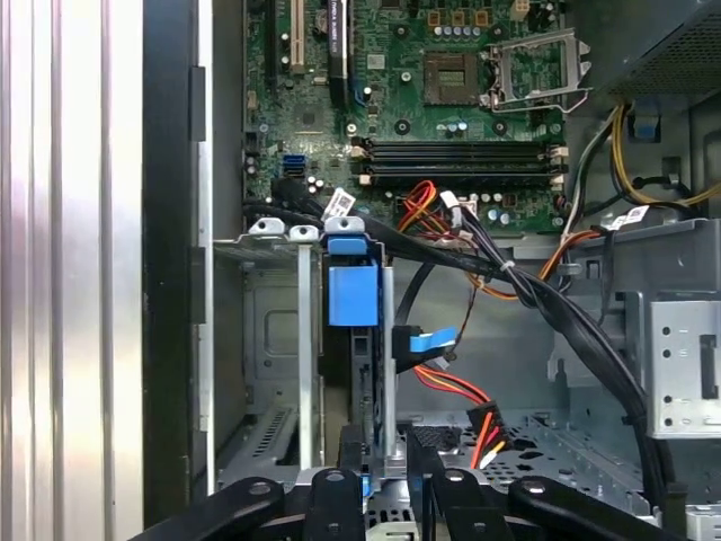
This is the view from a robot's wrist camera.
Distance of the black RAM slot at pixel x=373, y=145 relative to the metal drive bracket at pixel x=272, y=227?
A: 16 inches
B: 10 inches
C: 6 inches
C
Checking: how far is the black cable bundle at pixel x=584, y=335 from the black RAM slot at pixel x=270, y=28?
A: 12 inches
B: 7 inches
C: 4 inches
A
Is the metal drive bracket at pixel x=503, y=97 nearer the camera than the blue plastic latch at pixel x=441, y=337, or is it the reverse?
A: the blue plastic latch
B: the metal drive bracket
A
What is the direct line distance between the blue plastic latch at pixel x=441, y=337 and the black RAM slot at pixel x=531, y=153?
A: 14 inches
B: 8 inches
B
